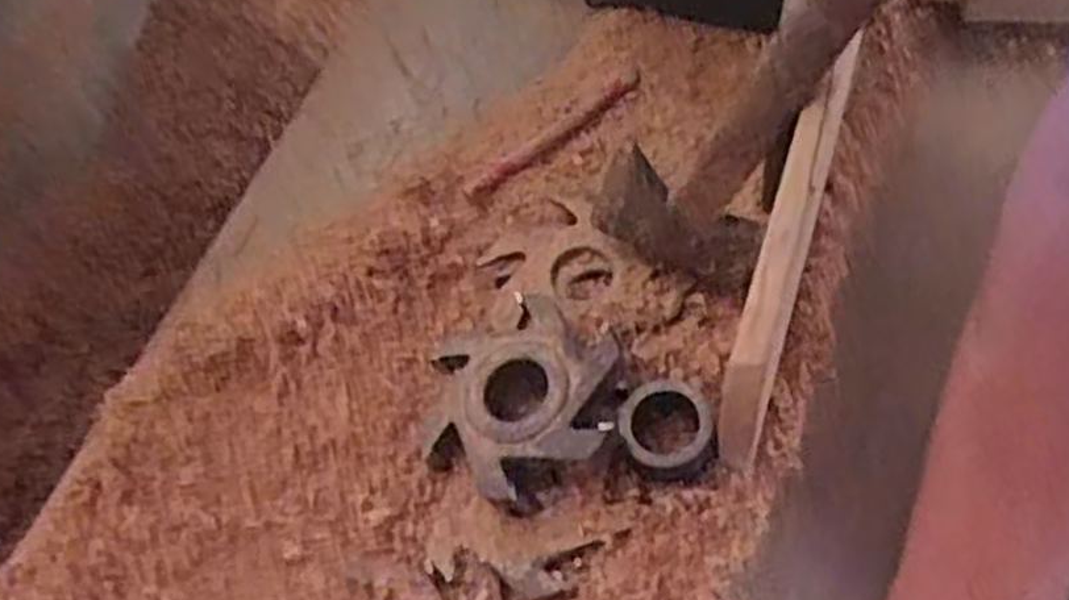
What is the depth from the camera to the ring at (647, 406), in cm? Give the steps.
Edge pixels: (615, 428), (715, 428)
Physical span across the view ~ 5.0 cm
Span in pixels = 715 - 615 = 100 px
Focal length ~ 1040 px
Depth = focal length * physical span / span in pixels = 1040 * 5.0 / 100 = 52.0 cm
